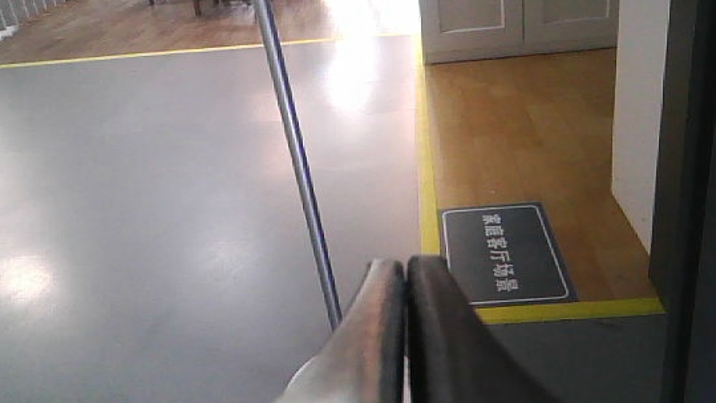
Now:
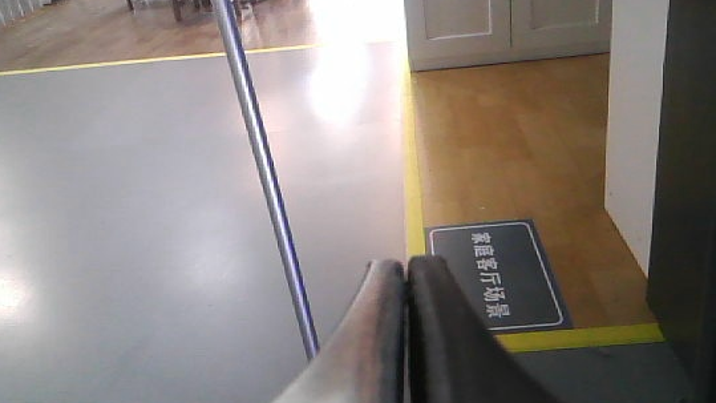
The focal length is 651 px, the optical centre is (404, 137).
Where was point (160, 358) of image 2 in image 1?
[188, 325]
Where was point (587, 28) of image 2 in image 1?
[598, 23]
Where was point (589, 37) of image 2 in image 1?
[599, 32]
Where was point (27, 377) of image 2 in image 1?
[63, 341]
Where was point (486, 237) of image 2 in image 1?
[497, 218]
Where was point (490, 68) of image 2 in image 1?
[502, 61]
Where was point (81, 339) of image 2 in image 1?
[114, 308]
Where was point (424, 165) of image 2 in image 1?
[437, 152]
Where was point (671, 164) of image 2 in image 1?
[671, 144]
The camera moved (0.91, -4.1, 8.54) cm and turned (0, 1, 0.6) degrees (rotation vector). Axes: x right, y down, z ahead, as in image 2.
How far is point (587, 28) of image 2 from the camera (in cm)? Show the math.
Match in image 1: (598, 23)
Lens distortion: small
Without the rotation = (598, 23) rotated by (0, -1, -0.6) degrees = (584, 22)
Disparity in y = 22 − 28 = -6 px, too small to triangulate
Depth ≈ 294.1 cm
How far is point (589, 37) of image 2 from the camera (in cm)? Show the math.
Match in image 1: (599, 32)
Lens distortion: small
Without the rotation = (599, 32) rotated by (0, -1, -0.6) degrees = (586, 31)
Disparity in y = 31 − 37 = -6 px, too small to triangulate
Depth ≈ 295.8 cm
